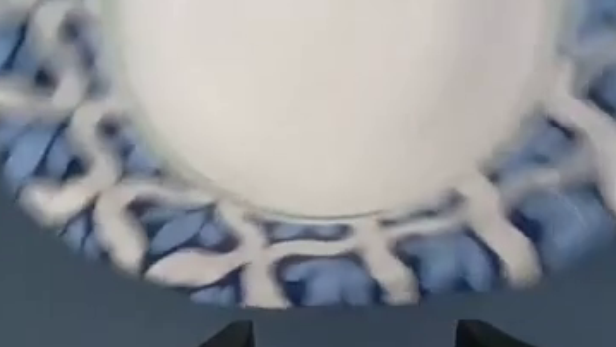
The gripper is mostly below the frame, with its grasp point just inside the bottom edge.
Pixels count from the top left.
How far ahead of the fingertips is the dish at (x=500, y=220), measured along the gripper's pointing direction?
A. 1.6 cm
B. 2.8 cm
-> A
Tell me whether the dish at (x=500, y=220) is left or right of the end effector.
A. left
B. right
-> B
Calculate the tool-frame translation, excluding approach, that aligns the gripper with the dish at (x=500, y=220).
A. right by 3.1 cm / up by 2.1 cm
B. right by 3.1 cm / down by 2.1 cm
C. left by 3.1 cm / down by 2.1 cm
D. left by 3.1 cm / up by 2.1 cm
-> A
